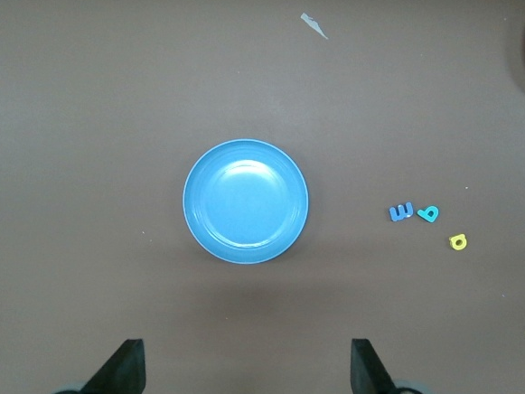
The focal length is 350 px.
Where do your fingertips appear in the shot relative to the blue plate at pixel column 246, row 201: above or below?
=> below
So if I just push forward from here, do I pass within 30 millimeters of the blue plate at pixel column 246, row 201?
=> no
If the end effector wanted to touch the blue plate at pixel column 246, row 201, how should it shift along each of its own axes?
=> 31 millimeters left; 49 millimeters up; 407 millimeters forward
